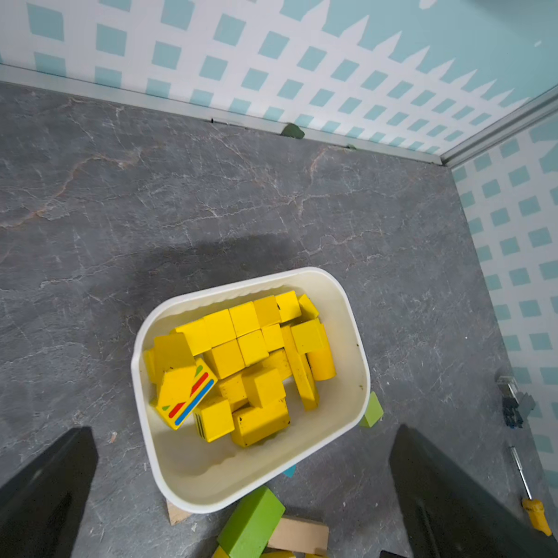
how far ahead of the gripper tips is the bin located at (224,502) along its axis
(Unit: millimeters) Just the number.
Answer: 80
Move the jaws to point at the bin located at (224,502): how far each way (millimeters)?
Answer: left by 13 and down by 176
